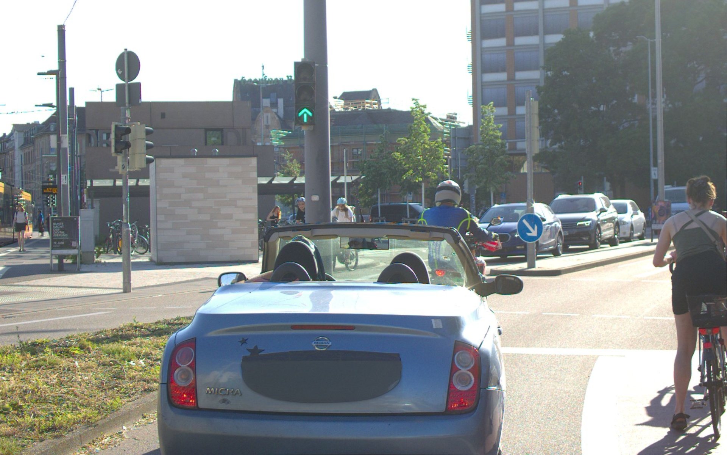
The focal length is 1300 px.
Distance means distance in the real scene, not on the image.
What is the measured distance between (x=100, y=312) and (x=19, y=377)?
9.46 meters

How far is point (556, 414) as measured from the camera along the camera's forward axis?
9577 millimetres

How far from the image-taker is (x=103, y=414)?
346 inches

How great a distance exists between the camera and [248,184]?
34.8m

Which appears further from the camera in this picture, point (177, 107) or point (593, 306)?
point (177, 107)

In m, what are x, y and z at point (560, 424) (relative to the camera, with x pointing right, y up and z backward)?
(1.38, -1.39, -9.01)

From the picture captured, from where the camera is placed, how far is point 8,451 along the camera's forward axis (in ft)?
23.8

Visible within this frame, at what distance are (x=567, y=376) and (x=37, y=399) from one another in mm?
4720

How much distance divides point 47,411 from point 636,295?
14.1 m

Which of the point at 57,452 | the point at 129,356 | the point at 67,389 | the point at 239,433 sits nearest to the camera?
the point at 239,433

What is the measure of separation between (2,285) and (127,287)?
264 centimetres

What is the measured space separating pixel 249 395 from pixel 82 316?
531 inches

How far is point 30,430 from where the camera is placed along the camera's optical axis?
809 centimetres

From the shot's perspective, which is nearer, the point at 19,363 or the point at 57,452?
the point at 57,452

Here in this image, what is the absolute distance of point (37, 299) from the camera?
2264 centimetres

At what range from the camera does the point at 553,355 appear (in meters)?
13.1

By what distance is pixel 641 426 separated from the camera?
898 centimetres

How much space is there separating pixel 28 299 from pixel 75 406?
1407 cm

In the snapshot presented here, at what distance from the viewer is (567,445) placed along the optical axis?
8277mm

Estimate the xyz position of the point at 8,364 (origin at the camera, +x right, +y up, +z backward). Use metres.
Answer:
(-2.99, -1.19, -10.98)

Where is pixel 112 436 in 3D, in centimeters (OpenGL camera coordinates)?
(-157, -134, -822)

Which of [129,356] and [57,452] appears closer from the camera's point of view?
[57,452]

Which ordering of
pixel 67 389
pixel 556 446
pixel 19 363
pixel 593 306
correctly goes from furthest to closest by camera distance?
pixel 593 306, pixel 19 363, pixel 67 389, pixel 556 446
